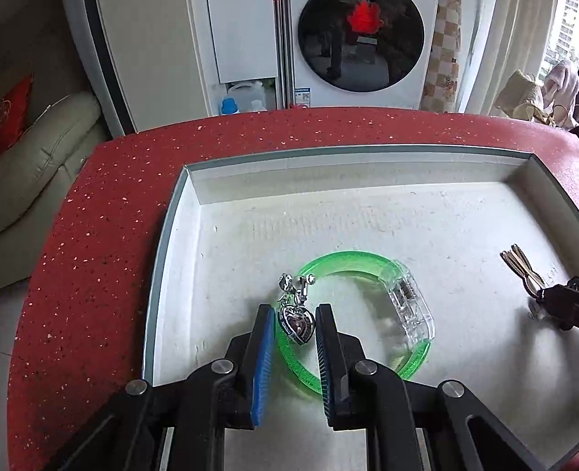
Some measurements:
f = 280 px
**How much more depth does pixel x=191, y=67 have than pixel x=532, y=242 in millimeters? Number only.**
502

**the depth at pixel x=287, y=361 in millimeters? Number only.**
118

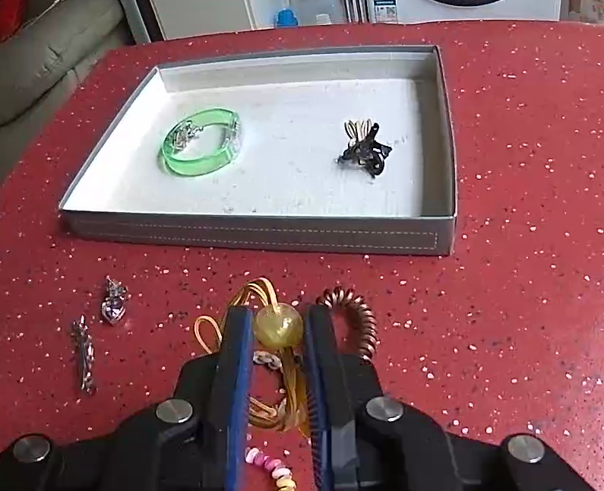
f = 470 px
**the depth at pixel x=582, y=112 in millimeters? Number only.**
354

